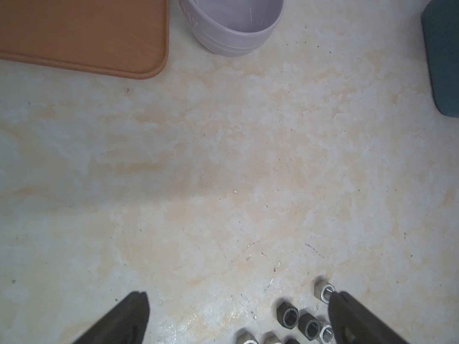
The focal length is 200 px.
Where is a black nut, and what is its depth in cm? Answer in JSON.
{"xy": [287, 312], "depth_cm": 24.2}
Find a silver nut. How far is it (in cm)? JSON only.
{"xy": [244, 340], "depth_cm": 22.2}
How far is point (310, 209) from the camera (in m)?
0.270
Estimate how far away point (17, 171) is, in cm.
17.8
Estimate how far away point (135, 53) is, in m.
0.213
